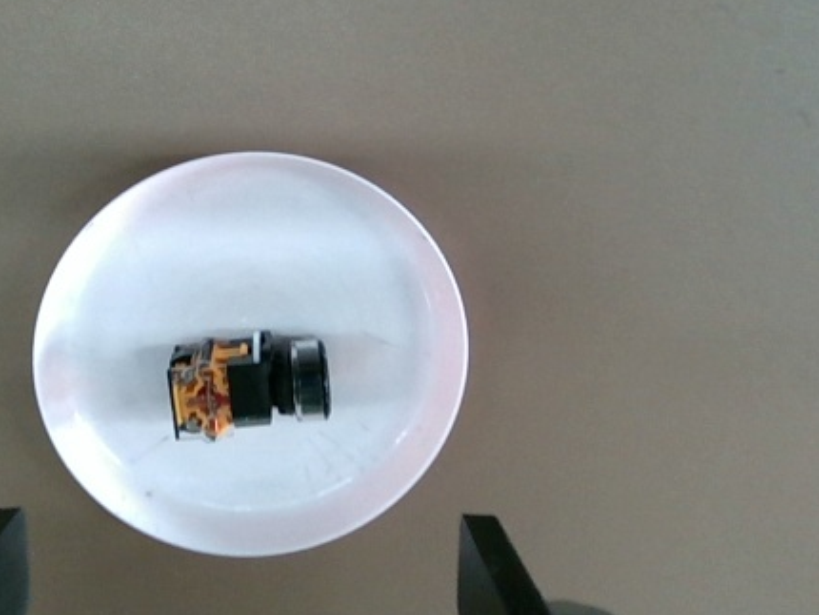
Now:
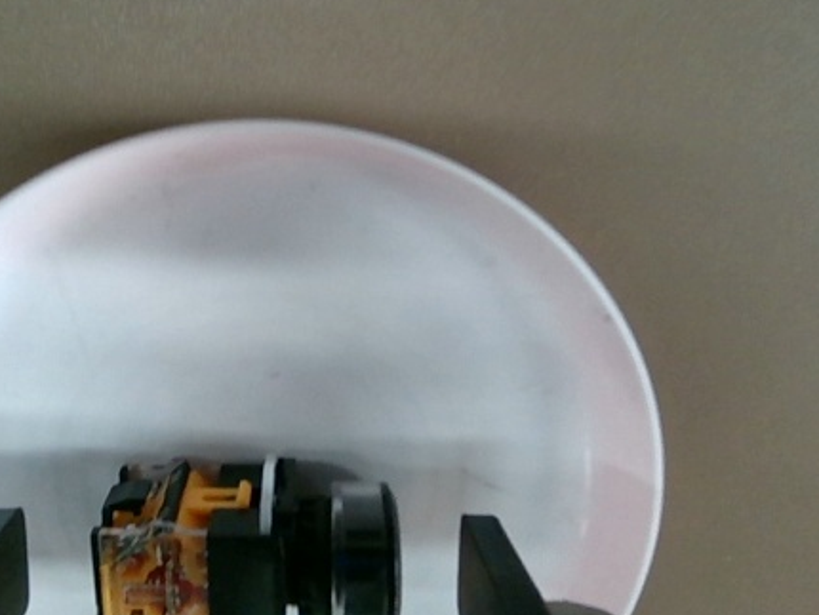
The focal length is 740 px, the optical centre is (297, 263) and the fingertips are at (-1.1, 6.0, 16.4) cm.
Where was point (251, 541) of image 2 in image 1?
[250, 366]
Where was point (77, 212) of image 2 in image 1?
[142, 209]
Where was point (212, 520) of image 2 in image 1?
[228, 361]
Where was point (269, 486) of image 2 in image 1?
[257, 342]
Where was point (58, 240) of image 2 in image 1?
[133, 225]
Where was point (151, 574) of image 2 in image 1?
[199, 391]
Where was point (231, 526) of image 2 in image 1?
[239, 361]
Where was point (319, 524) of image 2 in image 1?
[284, 361]
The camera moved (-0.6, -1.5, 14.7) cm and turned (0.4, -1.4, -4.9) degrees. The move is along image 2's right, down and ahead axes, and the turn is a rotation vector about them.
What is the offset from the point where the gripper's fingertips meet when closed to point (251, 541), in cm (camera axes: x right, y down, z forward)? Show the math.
Match in image 1: (250, 366)
Lens distortion: small
With the camera's turn undone = (250, 366) rotated by (-0.4, 1.4, 4.9) degrees = (259, 367)
Parallax in y = 367 - 541 = -174 px
Pixels from centre = 367 - 263 = 104 px
Depth = (focal length · move down - pixels from centre · move ahead) / parallax = (740 · (-1.5) - 104 · 14.7) / (-174) = (-1110 - 1528.8) / (-174) = -2638.8 / (-174) = 15.2 cm
Right of the camera = (x - centre x) · depth / focal length = (251 - 297) · 15.2 / 740 = -0.9 cm
Down from the camera = (y - centre y) · depth / focal length = (541 - 263) · 15.2 / 740 = 5.7 cm
Offset = (right, down, depth) - fingertips = (-0.9, 5.7, 15.2) - (-1.1, 6.0, 16.4) = (0.2, -0.3, -1.2) cm
Between the fingers? yes
